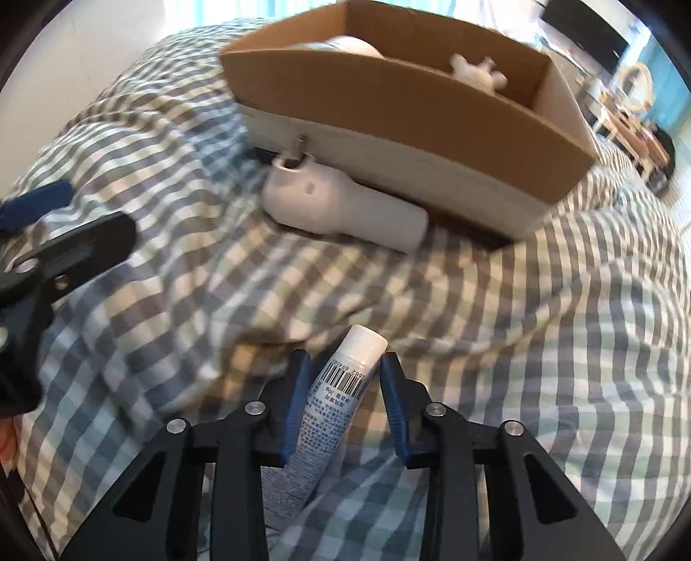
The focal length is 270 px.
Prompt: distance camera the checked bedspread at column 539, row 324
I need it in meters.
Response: The camera's distance to the checked bedspread at column 539, row 324 comes out to 0.124 m.

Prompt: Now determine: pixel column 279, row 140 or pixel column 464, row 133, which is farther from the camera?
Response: Of pixel column 279, row 140 and pixel column 464, row 133, the one with the larger depth is pixel column 279, row 140.

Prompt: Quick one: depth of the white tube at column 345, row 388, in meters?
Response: The range from the camera to the white tube at column 345, row 388 is 0.107 m.

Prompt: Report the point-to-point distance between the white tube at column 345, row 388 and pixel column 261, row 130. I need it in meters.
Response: As the crow flies, the white tube at column 345, row 388 to pixel column 261, row 130 is 0.188 m.

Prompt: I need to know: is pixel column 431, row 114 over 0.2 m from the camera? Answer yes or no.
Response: No

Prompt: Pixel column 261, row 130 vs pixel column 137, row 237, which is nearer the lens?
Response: Comparing pixel column 261, row 130 and pixel column 137, row 237, the smaller distance from the camera belongs to pixel column 137, row 237.

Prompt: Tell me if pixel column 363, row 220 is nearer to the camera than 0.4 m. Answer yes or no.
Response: Yes

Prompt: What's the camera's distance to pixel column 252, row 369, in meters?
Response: Along the camera's viewing axis, pixel column 252, row 369 is 0.126 m out.

